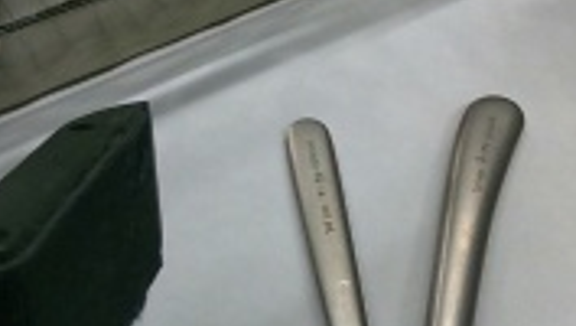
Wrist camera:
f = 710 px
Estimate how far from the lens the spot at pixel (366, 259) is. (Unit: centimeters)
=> Approx. 19 centimeters
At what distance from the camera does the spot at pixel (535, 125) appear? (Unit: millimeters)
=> Approx. 213 millimeters
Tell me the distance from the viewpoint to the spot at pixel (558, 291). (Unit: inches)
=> Approx. 7 inches
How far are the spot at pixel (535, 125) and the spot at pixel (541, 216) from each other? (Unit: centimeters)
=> Approx. 3 centimeters
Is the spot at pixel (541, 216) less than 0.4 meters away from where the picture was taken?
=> Yep
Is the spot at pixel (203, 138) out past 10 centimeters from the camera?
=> Yep
